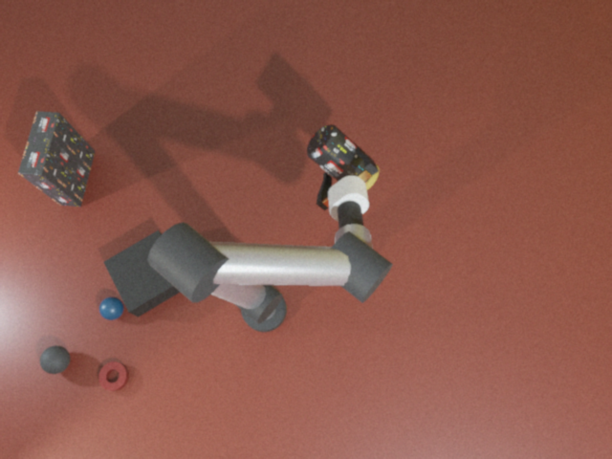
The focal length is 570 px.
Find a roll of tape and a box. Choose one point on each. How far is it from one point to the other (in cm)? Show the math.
Roll of tape: at (106, 373), depth ≈ 134.3 cm
Box: at (56, 159), depth ≈ 137.3 cm
Gap across the image ≈ 52.6 cm
Depth gap = 137.3 - 134.3 = 3.0 cm
Distance = √(gap across the image² + depth gap²) = √(52.6² + 3.0²) = 52.7 cm
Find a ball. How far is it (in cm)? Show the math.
Location: (111, 308)
Edge pixels: (99, 308), (123, 308)
Apparent span = 123 - 99 = 24 px
Real span ≈ 5.5 cm
Depth = focal length · real span / apparent span = 570 · 5.5 / 24 = 130.6 cm
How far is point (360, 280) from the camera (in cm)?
89.5
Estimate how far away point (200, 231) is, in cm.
146.4
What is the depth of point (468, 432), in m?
1.265
